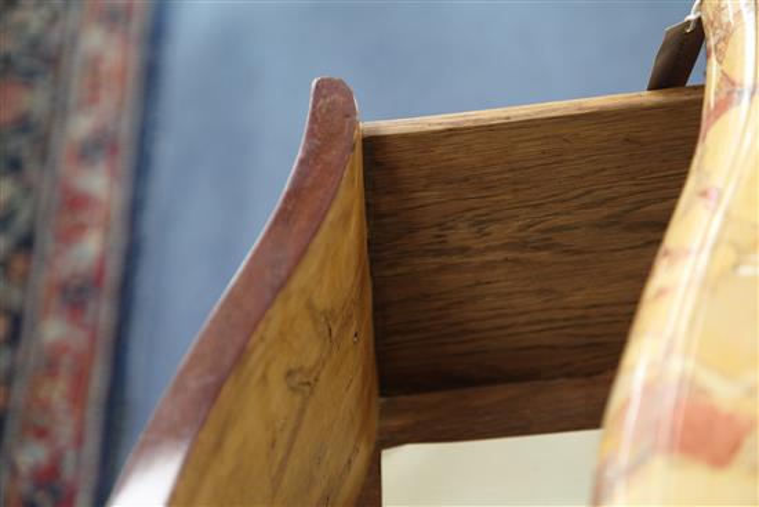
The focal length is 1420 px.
- camera to the hanging tag seen at column 678, row 53 distance pls
Report lengths in centimeters. Just the number.
= 67.3
- Quick one: depth of the surface at column 272, row 292? Report lengths in centimeters. Just the number.
= 51.9
- does the surface at column 656, row 109 exceed 40 centimetres in distance from the camera
Reply YES or NO.
= YES
- What's the z-distance of the surface at column 320, row 213 from the camera? Report lengths in centimeters. Just the number.
= 54.8
- Estimate depth: the surface at column 210, row 419. Report lengths in centimeters. Just the number.
= 48.4
- Distance, the hanging tag seen at column 678, row 53 to the surface at column 320, row 213? Report lengths in centimeters. Just the number.
= 22.1
